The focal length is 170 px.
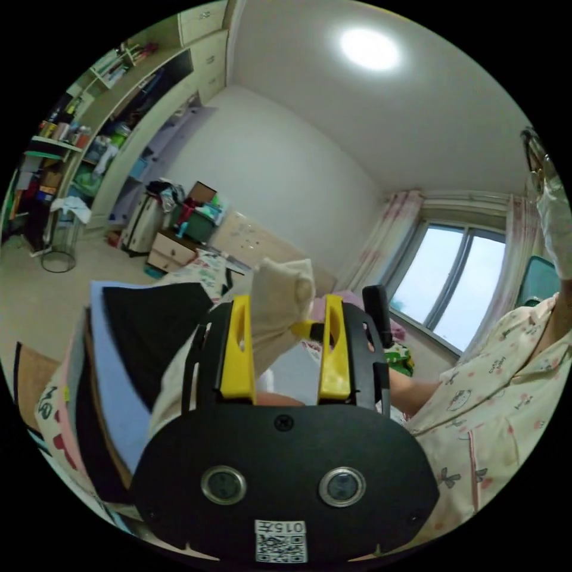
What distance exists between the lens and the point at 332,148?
7.533ft

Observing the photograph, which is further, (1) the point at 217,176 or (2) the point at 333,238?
(2) the point at 333,238

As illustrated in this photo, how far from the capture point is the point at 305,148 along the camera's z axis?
2213mm

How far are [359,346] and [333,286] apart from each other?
324.4 cm

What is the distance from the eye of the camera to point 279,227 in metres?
2.594

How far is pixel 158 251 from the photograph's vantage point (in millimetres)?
1599

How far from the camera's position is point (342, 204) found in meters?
2.716

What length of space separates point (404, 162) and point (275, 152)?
2.101m

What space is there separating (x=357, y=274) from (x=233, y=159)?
8.985ft

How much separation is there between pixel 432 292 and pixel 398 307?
56.7cm

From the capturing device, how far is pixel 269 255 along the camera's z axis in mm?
2616

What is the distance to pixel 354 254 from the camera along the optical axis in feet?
10.222

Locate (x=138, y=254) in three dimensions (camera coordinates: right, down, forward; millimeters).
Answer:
(-2077, -517, 1749)

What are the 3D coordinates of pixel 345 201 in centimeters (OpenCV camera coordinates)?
(105.9, -165.8, 270.4)

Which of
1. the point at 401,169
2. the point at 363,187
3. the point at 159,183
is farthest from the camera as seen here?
the point at 363,187

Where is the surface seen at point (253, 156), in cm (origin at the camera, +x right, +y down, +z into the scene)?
(-53.3, -212.8, 209.6)

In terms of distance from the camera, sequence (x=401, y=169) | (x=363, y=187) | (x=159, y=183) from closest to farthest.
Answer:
(x=159, y=183) < (x=401, y=169) < (x=363, y=187)

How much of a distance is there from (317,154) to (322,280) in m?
2.327

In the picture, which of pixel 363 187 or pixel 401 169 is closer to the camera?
pixel 401 169

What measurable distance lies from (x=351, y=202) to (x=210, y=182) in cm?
245.1

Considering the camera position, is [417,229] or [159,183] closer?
[159,183]

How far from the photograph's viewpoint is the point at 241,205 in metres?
2.327

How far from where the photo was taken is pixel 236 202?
2294 mm
